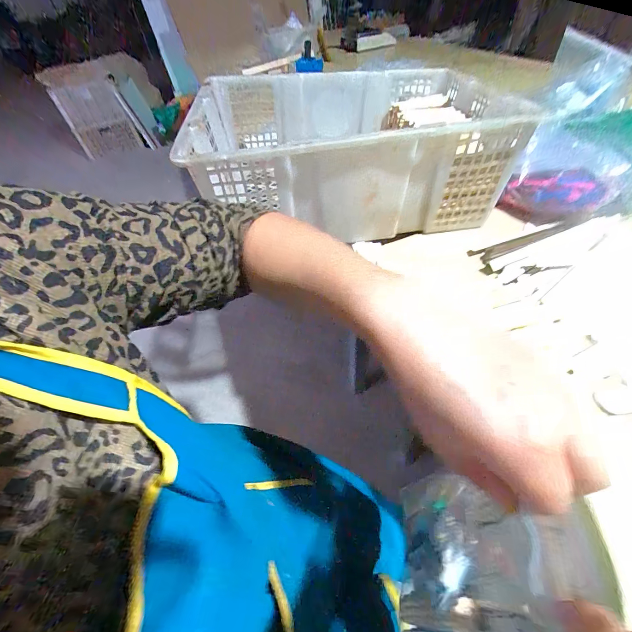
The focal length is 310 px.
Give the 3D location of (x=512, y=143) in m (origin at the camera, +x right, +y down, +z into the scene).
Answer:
(0.262, -0.231, 0.411)

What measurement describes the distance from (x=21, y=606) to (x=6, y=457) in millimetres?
65

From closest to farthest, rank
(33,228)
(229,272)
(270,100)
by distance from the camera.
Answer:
(33,228) < (229,272) < (270,100)

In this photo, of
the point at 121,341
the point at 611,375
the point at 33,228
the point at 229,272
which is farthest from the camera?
the point at 611,375

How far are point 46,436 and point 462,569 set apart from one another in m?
0.285

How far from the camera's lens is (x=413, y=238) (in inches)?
20.50

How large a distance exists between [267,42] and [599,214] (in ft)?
5.074

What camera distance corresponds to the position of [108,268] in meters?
0.213

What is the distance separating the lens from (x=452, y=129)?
379mm

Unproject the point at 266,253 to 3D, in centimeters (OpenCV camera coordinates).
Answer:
(-4.5, -5.7, 28.2)

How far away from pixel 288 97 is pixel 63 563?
782 millimetres

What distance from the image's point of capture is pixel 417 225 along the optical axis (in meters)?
0.506

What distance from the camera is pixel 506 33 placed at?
4.613ft

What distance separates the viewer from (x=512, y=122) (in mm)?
388

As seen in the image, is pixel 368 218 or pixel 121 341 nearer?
pixel 121 341

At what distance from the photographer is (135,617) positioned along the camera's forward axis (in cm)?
16.4

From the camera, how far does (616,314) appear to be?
1.211 ft

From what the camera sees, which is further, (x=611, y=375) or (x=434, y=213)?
(x=434, y=213)

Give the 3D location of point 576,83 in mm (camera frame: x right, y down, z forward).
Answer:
(517, -463, 612)

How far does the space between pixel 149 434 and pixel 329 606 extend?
285mm

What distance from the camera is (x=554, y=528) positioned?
198mm

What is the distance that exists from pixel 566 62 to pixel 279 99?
2.167 feet

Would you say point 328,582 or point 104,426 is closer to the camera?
point 104,426
